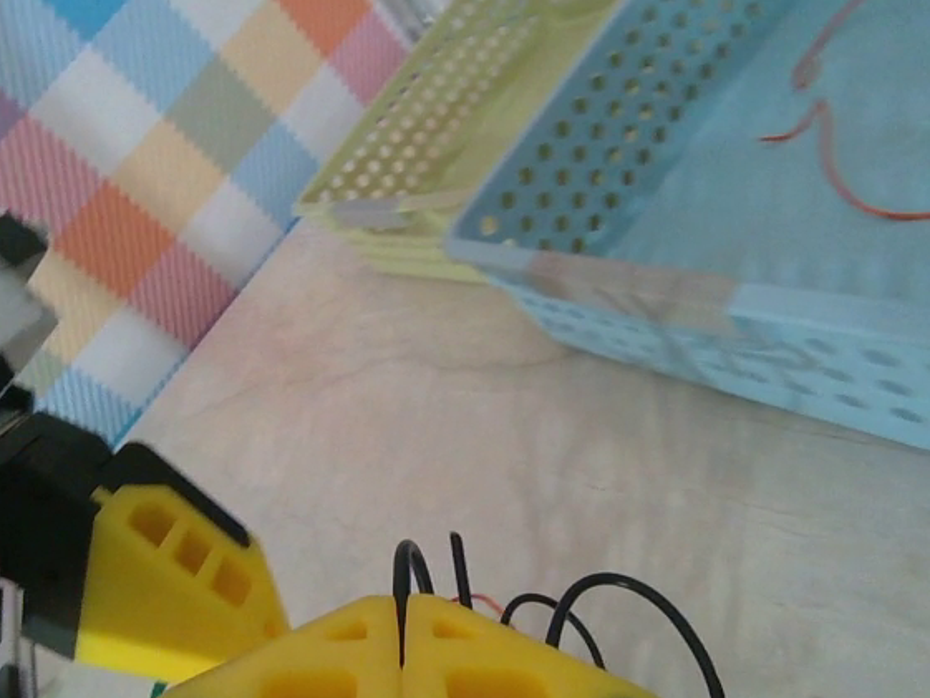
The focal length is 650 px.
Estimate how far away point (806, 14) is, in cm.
34.1
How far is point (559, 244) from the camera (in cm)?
31.7
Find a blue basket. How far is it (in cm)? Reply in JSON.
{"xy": [685, 247], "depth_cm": 30.3}
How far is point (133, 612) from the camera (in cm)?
15.4
